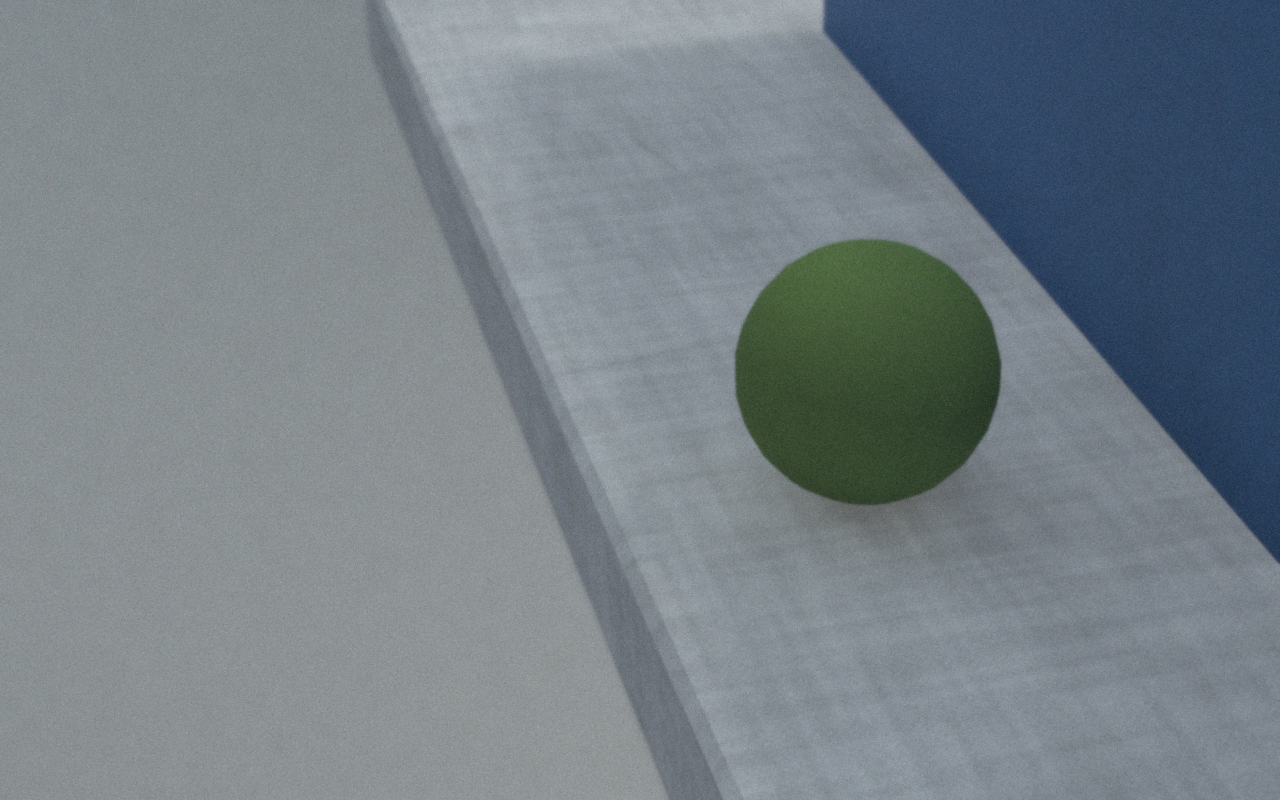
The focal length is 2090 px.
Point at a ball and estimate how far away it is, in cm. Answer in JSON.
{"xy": [867, 371], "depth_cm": 31.6}
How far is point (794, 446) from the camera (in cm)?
32.4
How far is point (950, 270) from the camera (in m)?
0.330
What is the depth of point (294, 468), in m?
2.203
